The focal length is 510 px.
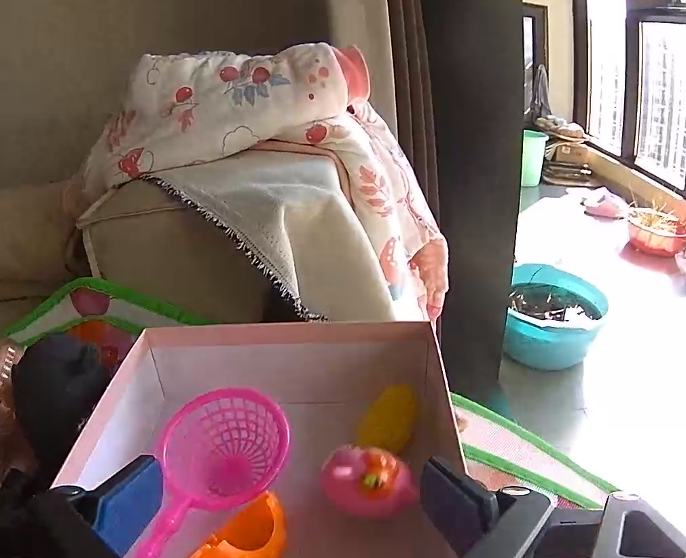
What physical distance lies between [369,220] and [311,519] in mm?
320

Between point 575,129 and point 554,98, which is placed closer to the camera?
point 575,129

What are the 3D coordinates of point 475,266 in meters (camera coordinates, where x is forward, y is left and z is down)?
(1.065, -0.284, -0.032)

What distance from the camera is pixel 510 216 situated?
103.4cm

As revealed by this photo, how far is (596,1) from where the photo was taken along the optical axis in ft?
8.897

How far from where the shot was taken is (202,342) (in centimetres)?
32.8

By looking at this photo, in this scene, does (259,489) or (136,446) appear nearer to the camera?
(259,489)

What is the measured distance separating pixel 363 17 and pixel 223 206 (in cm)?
46.4

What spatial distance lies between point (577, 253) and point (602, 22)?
1.930 m

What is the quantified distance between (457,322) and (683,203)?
5.855 ft

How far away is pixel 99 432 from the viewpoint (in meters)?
0.249

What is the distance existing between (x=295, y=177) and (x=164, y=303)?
0.558 ft

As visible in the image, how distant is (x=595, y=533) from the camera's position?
0.076 metres

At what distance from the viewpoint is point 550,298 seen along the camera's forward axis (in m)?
1.414

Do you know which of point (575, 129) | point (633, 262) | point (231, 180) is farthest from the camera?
point (575, 129)

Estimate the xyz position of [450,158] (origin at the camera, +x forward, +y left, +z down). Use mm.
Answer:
(925, -204, -230)

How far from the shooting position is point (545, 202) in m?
2.561

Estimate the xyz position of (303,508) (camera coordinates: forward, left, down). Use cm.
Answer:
(26.7, 2.1, 13.0)

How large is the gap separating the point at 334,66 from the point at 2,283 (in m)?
0.581

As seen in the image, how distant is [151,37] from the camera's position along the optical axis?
43.32 inches

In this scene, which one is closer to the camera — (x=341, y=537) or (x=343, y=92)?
(x=341, y=537)

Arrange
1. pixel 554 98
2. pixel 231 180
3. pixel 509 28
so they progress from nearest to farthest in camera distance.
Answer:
pixel 231 180 < pixel 509 28 < pixel 554 98

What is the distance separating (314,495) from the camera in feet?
0.904
